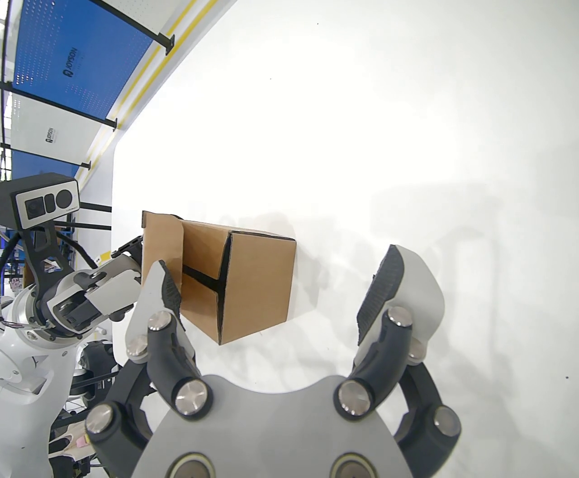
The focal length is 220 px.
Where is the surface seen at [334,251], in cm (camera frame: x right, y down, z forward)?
(4.1, 1.2, 19.0)

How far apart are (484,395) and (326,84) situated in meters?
0.27

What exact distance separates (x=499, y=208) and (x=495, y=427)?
0.428ft

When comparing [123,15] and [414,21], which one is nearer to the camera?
[414,21]

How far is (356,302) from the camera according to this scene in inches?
6.94

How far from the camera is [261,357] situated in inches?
9.25

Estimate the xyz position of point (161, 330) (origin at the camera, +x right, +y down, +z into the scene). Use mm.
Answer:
(-45, 34, 79)

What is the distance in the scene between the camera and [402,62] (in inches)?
6.34

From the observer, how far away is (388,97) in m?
0.17

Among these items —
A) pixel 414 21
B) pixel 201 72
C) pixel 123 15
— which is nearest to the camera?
pixel 414 21

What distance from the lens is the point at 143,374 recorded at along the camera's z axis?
7.7 centimetres

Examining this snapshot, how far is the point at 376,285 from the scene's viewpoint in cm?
8.8

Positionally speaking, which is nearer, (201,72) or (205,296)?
(205,296)

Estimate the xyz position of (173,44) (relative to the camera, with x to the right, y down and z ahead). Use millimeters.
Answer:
(-710, -1230, 1292)

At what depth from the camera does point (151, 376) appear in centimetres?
6.8

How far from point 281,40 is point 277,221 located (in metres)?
0.21

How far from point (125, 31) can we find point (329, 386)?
2134 mm

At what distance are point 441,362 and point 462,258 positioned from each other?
69 mm

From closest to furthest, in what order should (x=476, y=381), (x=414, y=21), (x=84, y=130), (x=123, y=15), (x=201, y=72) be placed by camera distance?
(x=476, y=381)
(x=414, y=21)
(x=201, y=72)
(x=123, y=15)
(x=84, y=130)

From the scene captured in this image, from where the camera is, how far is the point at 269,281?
189mm

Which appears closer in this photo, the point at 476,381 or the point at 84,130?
the point at 476,381

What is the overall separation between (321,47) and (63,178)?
0.930 ft

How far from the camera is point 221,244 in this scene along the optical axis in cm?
15.2
